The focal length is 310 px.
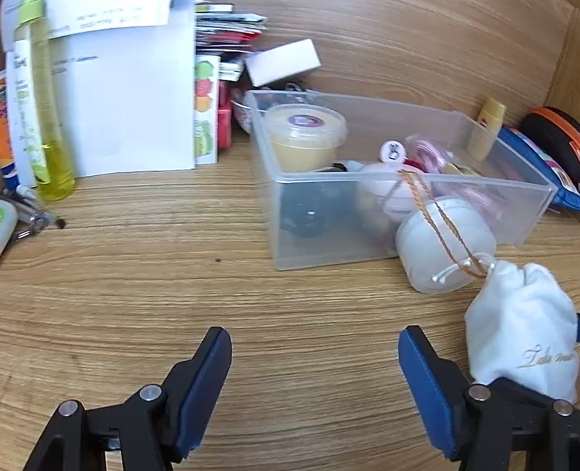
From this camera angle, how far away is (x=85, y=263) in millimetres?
183

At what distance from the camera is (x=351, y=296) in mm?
187

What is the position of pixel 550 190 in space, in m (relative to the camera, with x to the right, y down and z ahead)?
(0.226, -0.044, 0.195)

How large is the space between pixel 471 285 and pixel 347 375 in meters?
0.13

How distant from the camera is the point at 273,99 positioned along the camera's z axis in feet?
0.87

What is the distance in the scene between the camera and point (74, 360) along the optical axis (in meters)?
0.13

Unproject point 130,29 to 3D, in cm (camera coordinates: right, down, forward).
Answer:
(-13.5, -17.0, 18.6)

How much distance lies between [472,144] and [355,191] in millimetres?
236

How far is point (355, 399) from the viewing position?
13.6 cm

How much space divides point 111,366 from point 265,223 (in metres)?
0.15

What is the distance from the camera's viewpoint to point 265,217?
22.3 cm

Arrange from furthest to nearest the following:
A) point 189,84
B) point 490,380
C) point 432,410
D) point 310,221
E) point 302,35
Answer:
point 302,35 → point 189,84 → point 310,221 → point 490,380 → point 432,410

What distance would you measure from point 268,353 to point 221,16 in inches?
11.62

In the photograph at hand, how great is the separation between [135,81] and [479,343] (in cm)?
31.0

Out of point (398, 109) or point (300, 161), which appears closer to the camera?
point (300, 161)

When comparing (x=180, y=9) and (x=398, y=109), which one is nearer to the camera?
(x=180, y=9)

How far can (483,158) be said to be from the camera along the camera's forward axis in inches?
11.17

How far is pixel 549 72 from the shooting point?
1.082 ft

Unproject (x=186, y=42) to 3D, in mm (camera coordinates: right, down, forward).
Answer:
(-87, -156, 203)

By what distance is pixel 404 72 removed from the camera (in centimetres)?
35.6

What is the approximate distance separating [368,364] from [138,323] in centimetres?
13.1

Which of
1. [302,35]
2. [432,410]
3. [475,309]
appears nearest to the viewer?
[432,410]

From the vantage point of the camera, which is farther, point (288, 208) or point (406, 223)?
point (406, 223)
